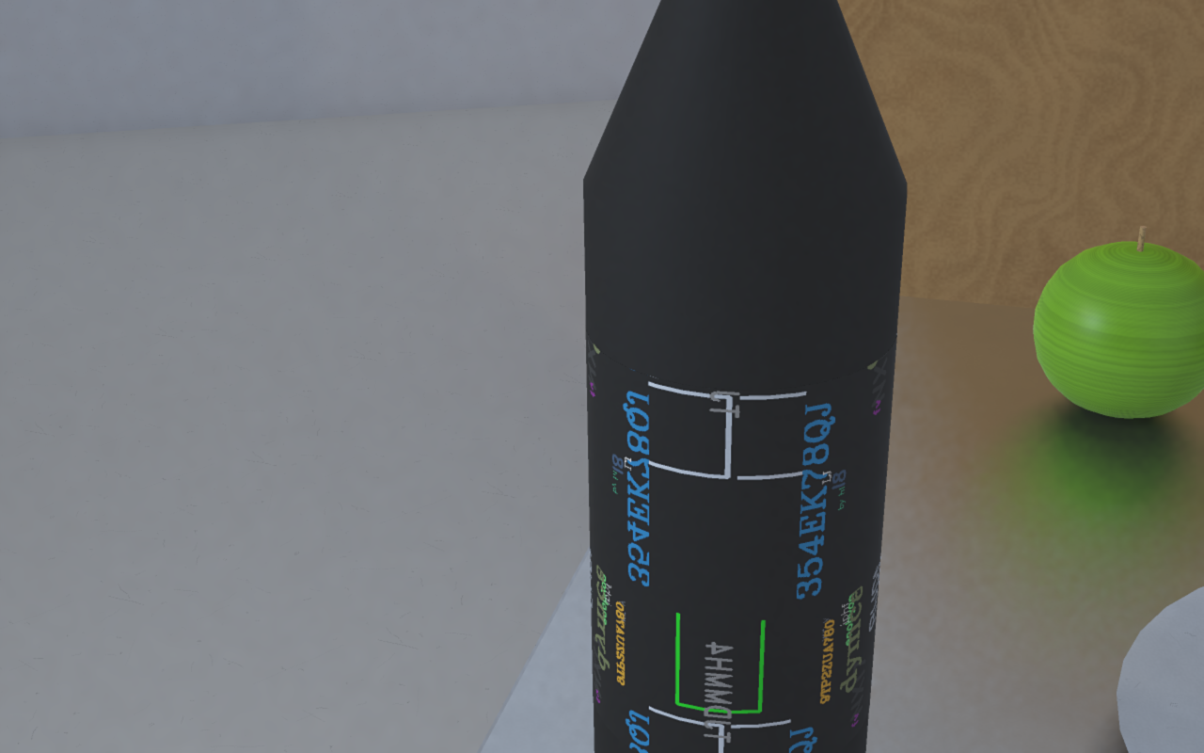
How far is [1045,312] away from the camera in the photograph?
0.652 metres

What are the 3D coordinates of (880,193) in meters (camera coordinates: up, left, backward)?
(0.041, -0.062, -0.352)

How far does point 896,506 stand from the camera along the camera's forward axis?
23.68 inches

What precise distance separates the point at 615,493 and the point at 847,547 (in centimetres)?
5.7

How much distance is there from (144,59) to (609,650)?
3.692m

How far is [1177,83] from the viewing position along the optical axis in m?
0.950

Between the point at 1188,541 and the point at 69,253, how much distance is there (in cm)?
288.7

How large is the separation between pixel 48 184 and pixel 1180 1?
304.7 cm

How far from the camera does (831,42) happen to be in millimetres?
345

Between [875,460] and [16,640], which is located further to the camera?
[16,640]

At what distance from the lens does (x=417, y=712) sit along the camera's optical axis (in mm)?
1825

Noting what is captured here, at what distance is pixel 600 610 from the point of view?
1.344 ft

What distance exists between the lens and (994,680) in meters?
0.504

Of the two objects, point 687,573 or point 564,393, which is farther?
point 564,393

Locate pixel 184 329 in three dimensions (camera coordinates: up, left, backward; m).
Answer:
(0.082, 0.738, -2.808)

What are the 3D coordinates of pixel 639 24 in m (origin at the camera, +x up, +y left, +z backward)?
(0.890, -0.094, -4.009)

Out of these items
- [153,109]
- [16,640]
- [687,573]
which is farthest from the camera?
[153,109]

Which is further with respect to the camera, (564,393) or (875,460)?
(564,393)

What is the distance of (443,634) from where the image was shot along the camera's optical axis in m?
1.962

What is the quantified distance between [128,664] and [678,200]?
67.77 inches

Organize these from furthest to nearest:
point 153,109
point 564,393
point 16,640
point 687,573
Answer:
point 153,109 → point 564,393 → point 16,640 → point 687,573

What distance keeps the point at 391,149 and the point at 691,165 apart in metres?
3.464

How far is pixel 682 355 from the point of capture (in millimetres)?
355
